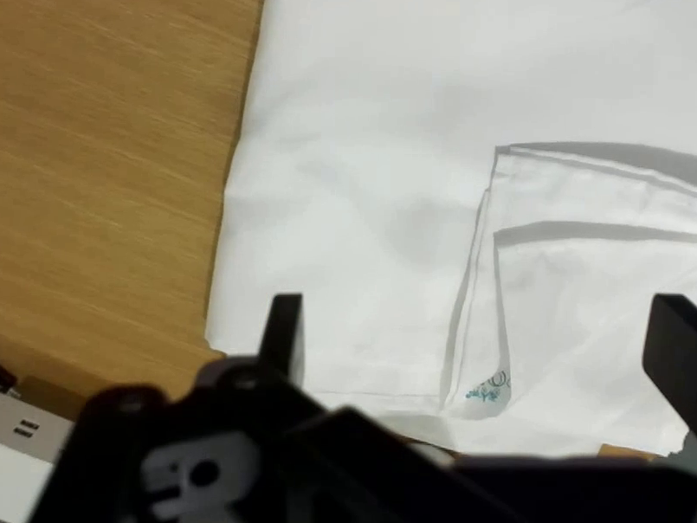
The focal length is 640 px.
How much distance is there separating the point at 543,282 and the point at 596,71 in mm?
137

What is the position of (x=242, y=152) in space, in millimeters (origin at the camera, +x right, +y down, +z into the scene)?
(-70, -72, 420)

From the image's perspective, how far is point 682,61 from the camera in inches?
14.64

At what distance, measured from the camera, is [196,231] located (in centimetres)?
45.9

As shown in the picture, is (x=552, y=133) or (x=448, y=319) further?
(x=448, y=319)

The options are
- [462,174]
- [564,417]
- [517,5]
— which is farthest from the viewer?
[564,417]

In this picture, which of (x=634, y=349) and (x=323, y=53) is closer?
(x=323, y=53)

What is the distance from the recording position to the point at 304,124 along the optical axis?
1.336 ft

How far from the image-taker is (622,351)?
1.447 ft

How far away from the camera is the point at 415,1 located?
372mm

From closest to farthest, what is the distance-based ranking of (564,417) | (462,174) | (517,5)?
(517,5), (462,174), (564,417)

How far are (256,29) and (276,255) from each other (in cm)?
15.0

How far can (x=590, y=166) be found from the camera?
1.296 ft

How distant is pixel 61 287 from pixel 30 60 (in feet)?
0.55

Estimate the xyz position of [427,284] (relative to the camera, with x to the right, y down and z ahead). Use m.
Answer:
(0.056, 0.016, 0.450)

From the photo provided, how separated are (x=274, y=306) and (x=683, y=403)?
0.309 ft

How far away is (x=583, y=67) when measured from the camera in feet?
1.24

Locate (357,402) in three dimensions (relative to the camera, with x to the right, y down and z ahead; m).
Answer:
(0.007, 0.107, 0.488)

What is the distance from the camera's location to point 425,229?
1.420 feet

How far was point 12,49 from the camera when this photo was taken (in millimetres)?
417

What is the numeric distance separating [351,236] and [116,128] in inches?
6.95

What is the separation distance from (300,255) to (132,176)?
0.430 ft

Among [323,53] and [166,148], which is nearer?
[323,53]
